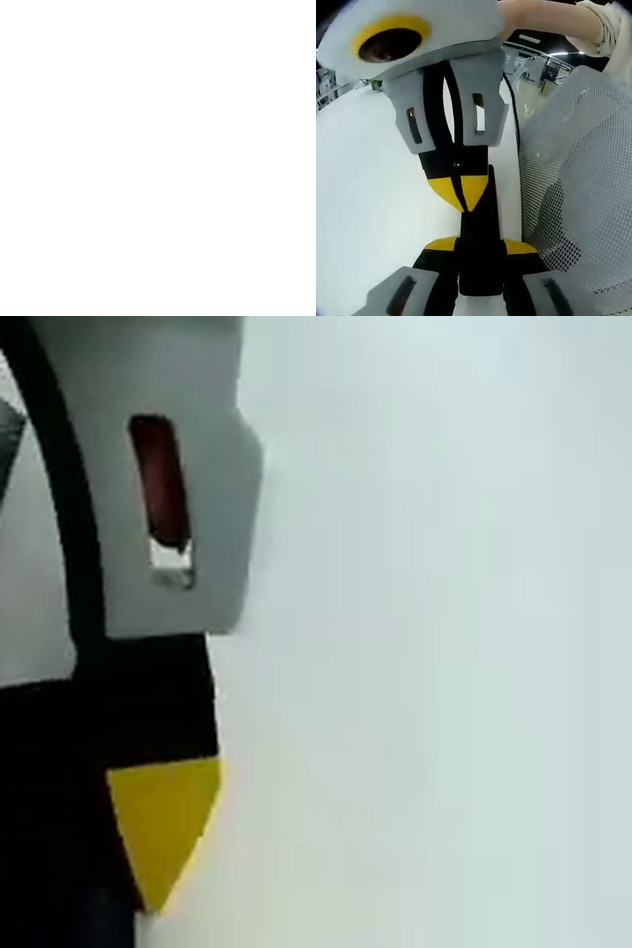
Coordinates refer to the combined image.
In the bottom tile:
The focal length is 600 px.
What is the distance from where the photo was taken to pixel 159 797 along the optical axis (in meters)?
0.10

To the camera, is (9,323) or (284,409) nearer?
(9,323)

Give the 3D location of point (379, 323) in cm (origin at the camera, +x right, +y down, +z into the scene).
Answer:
(3.8, -13.4, 24.1)

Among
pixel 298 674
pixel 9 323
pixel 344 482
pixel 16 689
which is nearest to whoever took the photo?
pixel 9 323

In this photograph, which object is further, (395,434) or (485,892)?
(395,434)

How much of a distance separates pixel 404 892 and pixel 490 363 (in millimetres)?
205

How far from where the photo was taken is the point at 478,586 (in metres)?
0.17

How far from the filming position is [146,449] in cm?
8.1

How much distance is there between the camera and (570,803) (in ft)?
0.48

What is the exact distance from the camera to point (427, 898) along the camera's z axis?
0.437 ft

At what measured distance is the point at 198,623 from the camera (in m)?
0.09

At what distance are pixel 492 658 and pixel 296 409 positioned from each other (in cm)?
11.1

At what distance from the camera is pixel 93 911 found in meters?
0.11

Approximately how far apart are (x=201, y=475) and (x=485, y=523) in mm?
129

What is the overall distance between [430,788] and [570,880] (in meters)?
0.05

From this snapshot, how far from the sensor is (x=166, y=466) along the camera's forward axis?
83 mm

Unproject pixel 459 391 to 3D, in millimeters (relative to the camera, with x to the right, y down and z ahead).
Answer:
(61, -93, 219)
